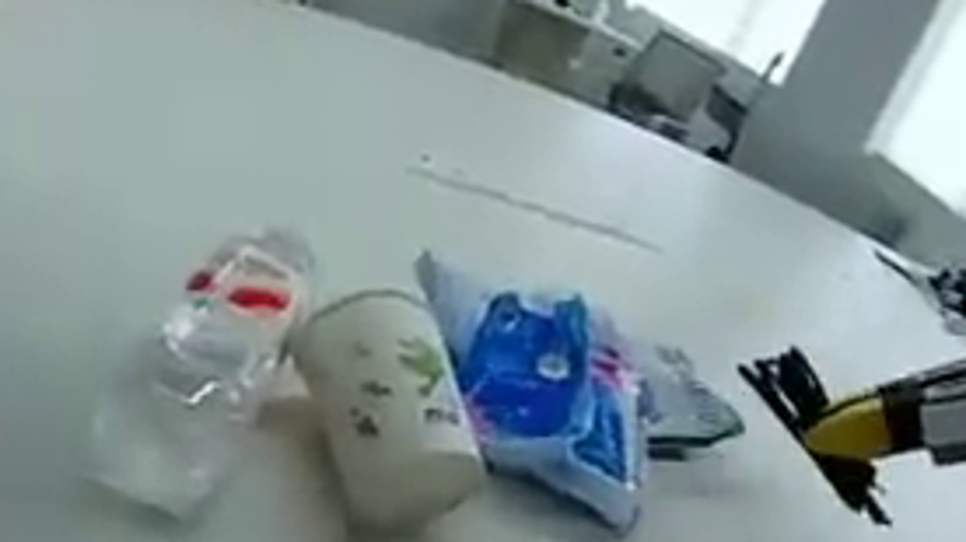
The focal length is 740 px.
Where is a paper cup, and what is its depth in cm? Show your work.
Pixel: (376, 354)
Edge pixels: (350, 299), (429, 520)
Apparent size = √((429 − 350)² + (520 − 299)²) = 235 px
Physical size ≈ 9.6 cm
Depth = focal length × physical size ÷ apparent size = 740 × 9.6 ÷ 235 = 30.2 cm
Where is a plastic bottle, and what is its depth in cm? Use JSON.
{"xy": [187, 389], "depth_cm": 27.1}
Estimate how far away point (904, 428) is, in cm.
30.4
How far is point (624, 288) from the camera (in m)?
0.619
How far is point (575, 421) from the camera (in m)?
0.360
